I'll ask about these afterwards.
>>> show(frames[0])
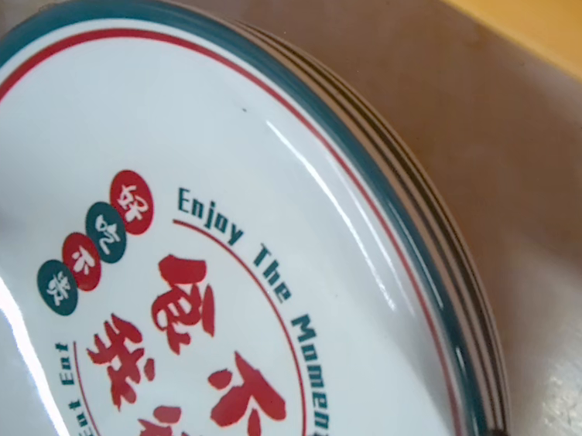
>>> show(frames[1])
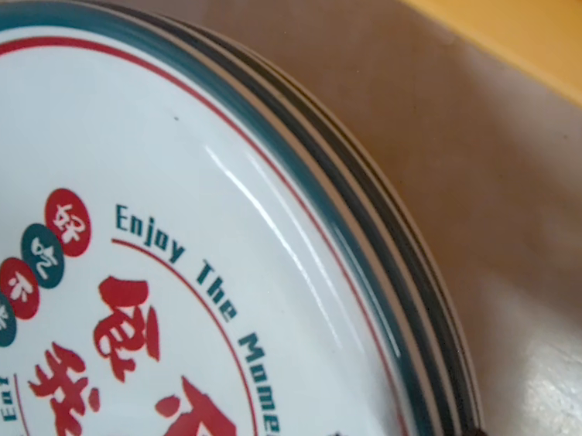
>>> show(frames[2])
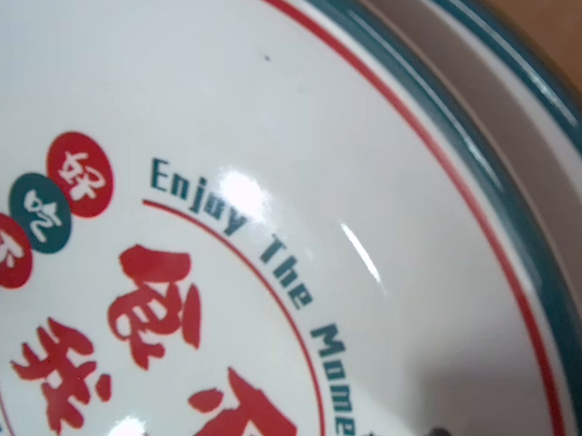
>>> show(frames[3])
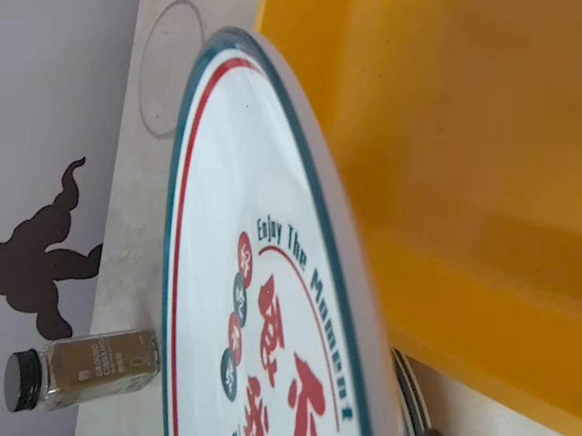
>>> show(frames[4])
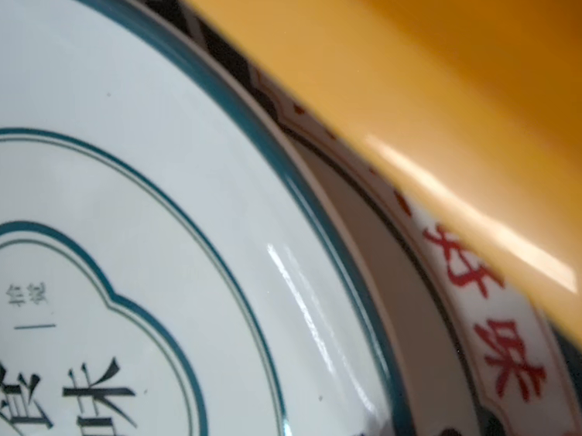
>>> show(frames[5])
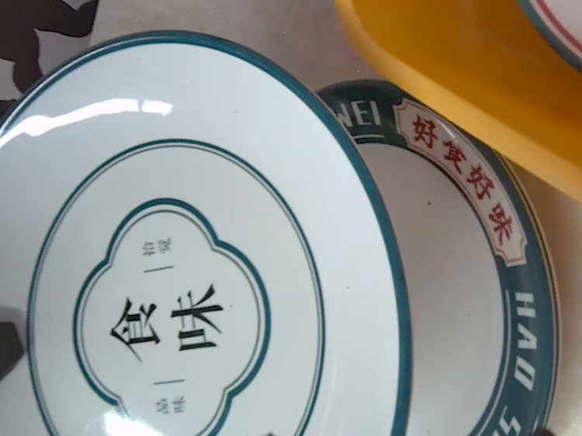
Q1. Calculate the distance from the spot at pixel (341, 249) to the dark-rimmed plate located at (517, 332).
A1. The 3D distance between the spot at pixel (341, 249) and the dark-rimmed plate located at (517, 332) comes to 8.7cm.

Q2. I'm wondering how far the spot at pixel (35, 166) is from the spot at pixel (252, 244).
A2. The Euclidean distance from the spot at pixel (252, 244) to the spot at pixel (35, 166) measures 10.1cm.

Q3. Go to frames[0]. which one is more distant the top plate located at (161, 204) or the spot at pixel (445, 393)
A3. Of the top plate located at (161, 204) and the spot at pixel (445, 393), the more distant from the viewpoint is the top plate located at (161, 204).

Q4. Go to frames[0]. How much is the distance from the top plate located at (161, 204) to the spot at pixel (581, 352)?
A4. The real-world distance between the top plate located at (161, 204) and the spot at pixel (581, 352) is approximately 12.0cm.

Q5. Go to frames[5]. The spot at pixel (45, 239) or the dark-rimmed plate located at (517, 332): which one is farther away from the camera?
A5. Comparing the dark-rimmed plate located at (517, 332) and the spot at pixel (45, 239), the more distant object is the spot at pixel (45, 239).

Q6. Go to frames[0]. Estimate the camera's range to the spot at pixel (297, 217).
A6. Seen from the camera, the spot at pixel (297, 217) lies at a depth of 12.6cm.

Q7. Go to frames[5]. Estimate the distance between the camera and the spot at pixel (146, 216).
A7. Measured from the camera, the spot at pixel (146, 216) is 21.9cm away.

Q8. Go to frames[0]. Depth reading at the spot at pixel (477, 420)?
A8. The spot at pixel (477, 420) is at a depth of 10.2cm.

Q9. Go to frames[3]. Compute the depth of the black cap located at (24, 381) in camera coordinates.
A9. The photo places the black cap located at (24, 381) at a depth of 46.5cm.

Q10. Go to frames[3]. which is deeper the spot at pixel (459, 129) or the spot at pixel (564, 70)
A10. In terms of distance to the camera, between the spot at pixel (459, 129) and the spot at pixel (564, 70) the larger belongs to the spot at pixel (459, 129).

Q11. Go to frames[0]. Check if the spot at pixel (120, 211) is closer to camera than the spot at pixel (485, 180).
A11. no

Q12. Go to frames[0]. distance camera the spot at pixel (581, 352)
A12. The spot at pixel (581, 352) has a depth from the camera of 12.5cm.

